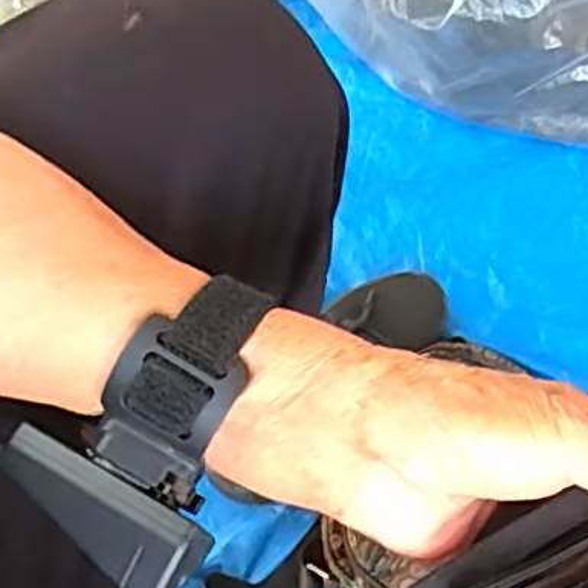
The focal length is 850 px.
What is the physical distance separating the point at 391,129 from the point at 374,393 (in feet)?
1.981

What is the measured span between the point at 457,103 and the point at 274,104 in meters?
0.494

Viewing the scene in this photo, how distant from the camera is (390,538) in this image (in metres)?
0.256

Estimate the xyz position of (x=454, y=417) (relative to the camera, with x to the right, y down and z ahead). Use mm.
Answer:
(46, 36, 241)

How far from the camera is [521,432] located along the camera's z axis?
0.782 feet

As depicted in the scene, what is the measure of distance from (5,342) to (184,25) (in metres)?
0.130

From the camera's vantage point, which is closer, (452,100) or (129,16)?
(129,16)

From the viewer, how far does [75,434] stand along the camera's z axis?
27.7 centimetres

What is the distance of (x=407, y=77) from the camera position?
800mm

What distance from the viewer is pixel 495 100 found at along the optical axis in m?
0.773

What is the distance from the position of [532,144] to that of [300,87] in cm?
52.0

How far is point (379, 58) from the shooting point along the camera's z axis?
81.7 centimetres

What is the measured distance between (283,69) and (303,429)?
0.149 m

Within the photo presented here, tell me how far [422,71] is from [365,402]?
0.586 metres

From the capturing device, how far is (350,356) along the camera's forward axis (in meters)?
0.252

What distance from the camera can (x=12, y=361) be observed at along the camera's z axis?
25.9 cm

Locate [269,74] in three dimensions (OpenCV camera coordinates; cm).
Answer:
(-0.8, -8.2, 33.0)

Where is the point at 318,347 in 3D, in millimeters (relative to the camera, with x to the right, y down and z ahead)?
(8, 16, 255)

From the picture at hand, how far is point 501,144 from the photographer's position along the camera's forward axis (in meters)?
0.806
